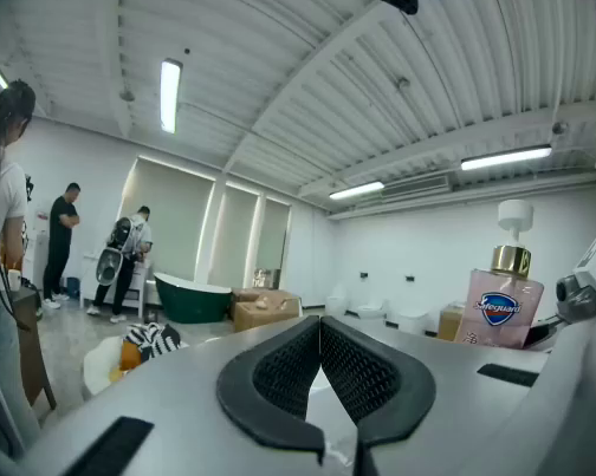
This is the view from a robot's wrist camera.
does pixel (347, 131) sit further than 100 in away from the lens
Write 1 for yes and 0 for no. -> 0
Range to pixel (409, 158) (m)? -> 1.945 m
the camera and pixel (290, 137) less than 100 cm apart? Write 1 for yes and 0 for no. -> 0
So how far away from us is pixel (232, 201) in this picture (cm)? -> 352.1 cm
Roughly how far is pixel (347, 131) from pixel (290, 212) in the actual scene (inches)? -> 98.1 in
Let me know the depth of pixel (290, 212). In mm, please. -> 4247 mm
